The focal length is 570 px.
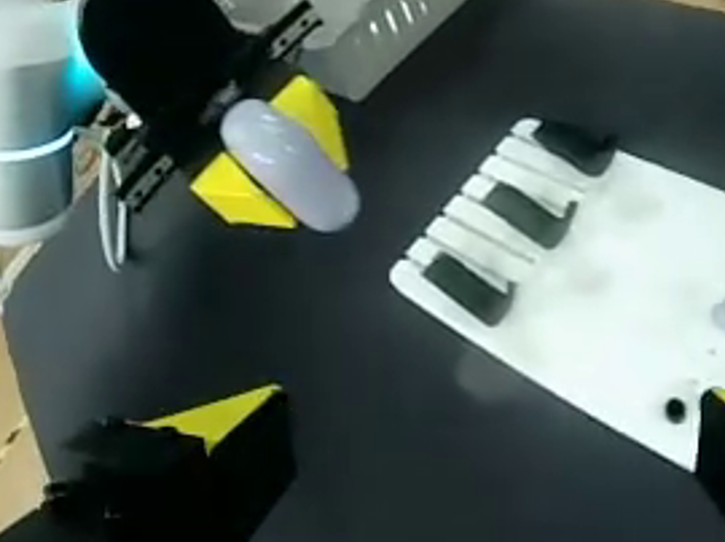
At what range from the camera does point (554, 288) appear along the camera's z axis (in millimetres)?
318

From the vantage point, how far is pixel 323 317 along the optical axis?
1.295 ft

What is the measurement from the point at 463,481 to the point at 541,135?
22.2 centimetres

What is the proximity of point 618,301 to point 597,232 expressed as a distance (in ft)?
0.166

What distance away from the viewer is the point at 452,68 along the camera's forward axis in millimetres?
475

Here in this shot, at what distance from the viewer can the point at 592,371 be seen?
11.15 inches

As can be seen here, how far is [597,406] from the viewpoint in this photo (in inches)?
10.74

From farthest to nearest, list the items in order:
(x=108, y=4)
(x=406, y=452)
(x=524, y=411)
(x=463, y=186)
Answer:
1. (x=463, y=186)
2. (x=406, y=452)
3. (x=524, y=411)
4. (x=108, y=4)

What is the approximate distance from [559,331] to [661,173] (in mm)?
125

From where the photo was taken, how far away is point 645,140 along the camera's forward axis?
34.4 centimetres

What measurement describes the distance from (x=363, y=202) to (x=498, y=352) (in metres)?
0.170

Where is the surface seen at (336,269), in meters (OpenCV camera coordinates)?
(-0.018, -0.001, 0.410)

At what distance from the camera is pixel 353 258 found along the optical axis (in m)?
0.409

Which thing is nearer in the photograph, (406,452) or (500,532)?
(500,532)

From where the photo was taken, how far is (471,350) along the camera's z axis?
331mm

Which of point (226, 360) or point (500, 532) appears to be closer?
point (500, 532)

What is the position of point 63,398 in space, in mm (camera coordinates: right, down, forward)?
(-300, 129, 493)

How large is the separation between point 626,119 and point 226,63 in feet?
0.898

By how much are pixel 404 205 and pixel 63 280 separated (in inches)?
16.53

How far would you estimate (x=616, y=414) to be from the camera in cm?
26.6

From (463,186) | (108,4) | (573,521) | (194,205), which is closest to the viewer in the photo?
(108,4)

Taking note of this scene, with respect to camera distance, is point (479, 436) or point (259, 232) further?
point (259, 232)

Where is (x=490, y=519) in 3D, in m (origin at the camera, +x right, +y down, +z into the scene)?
(0.059, 0.133, 0.275)
